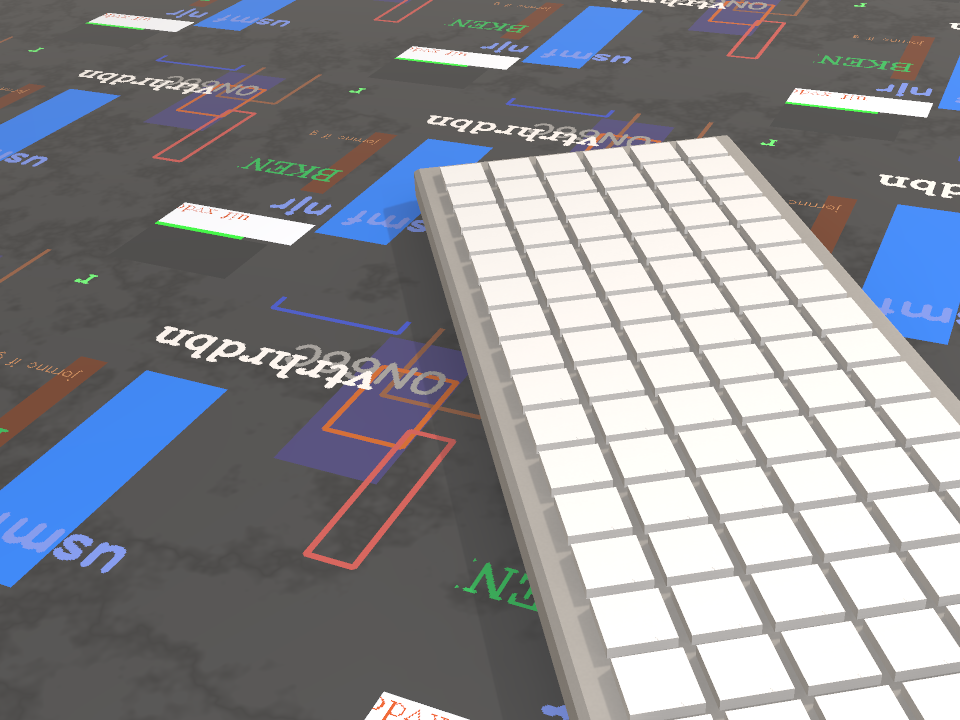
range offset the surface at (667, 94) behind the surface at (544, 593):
0.299 m.
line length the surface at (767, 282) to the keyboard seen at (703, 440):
0.090 m.
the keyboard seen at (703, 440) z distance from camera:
0.336 m.
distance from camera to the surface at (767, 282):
0.406 m.
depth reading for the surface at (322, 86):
0.626 m.
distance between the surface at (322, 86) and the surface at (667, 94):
0.168 m.
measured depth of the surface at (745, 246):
0.428 m.
